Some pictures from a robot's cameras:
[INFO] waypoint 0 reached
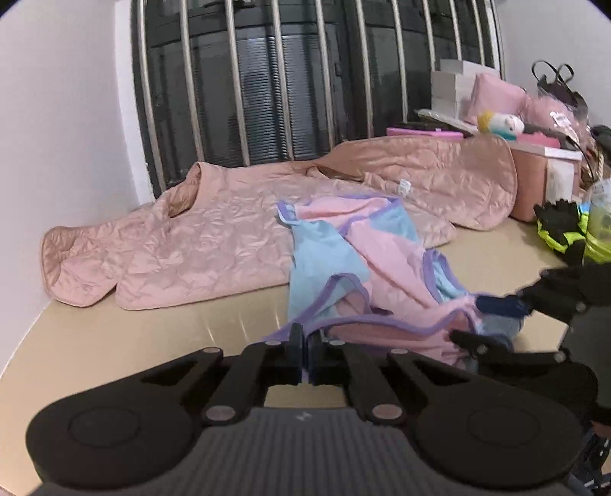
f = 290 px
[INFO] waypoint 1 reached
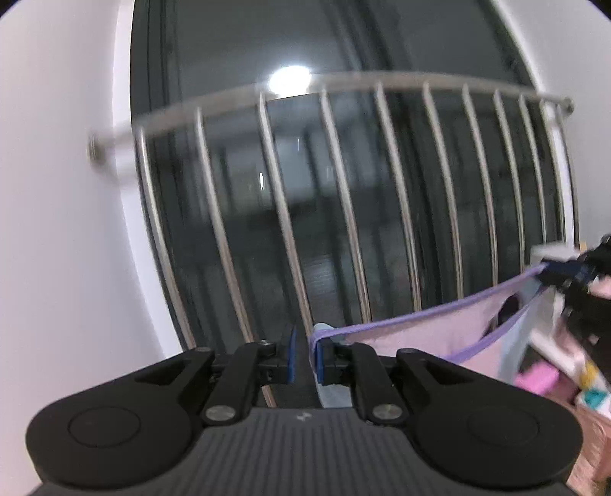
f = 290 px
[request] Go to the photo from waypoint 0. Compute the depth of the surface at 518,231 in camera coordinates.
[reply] 402 mm
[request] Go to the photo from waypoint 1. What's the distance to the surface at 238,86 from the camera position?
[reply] 672 mm
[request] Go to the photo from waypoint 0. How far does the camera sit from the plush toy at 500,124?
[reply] 467 mm
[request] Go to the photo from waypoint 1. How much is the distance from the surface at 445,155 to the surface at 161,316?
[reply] 835 mm
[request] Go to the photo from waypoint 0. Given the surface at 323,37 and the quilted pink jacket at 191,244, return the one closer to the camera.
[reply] The quilted pink jacket at 191,244
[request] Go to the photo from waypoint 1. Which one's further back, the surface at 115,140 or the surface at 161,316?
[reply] The surface at 161,316
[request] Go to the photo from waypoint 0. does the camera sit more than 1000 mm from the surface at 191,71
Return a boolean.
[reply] False
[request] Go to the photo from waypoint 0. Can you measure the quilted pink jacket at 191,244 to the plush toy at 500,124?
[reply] 675 mm
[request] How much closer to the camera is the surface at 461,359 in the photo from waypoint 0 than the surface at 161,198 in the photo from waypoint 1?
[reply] 447 mm
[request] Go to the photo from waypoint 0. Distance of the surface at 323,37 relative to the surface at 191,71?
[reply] 397 mm
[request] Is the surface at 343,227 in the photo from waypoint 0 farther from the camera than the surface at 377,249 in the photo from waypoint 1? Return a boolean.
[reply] False
